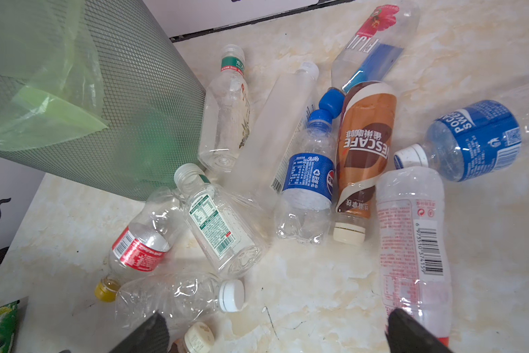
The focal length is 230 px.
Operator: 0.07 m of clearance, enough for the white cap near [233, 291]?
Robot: Yep.
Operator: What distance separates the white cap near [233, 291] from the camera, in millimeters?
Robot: ~261 mm.
